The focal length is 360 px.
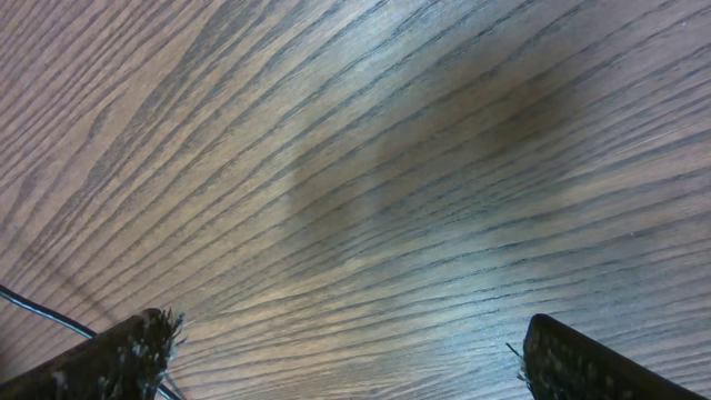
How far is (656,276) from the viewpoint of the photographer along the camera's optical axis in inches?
5.27

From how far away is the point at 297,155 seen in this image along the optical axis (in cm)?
15.5

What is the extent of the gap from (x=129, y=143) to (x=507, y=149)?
17.3 cm

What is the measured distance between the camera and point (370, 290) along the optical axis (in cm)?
17.0

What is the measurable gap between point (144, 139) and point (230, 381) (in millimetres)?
151

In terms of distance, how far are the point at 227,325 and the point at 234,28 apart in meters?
0.15

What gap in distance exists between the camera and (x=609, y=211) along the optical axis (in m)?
0.13

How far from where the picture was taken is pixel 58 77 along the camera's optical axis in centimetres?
17.4

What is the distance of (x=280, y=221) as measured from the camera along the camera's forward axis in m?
0.17

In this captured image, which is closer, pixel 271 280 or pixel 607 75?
pixel 607 75

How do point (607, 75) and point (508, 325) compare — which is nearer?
point (607, 75)

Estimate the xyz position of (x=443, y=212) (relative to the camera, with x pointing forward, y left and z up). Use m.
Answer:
(0.147, -0.037, -0.006)

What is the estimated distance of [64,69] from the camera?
0.562 ft

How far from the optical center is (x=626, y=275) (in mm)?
137

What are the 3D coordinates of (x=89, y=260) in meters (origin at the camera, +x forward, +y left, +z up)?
(0.215, 0.158, -0.037)

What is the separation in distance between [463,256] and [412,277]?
0.98 inches

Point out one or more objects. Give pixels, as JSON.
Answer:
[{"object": "thin dark wire", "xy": [46, 311]}]
